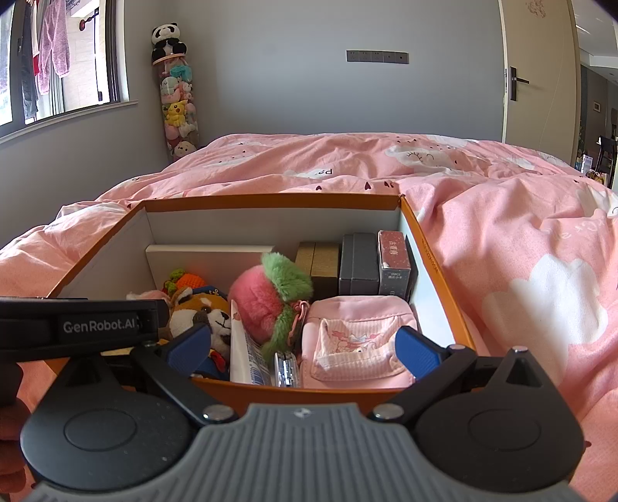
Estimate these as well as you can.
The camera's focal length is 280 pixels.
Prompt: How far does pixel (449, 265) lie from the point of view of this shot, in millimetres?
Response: 305 millimetres

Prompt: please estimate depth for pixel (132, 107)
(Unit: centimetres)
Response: 153.5 centimetres

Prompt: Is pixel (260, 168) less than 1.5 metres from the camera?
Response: yes

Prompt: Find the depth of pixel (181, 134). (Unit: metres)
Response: 1.913 metres

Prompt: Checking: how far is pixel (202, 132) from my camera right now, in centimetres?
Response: 207.4 centimetres

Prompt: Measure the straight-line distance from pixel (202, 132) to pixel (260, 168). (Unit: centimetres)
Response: 173.9 centimetres

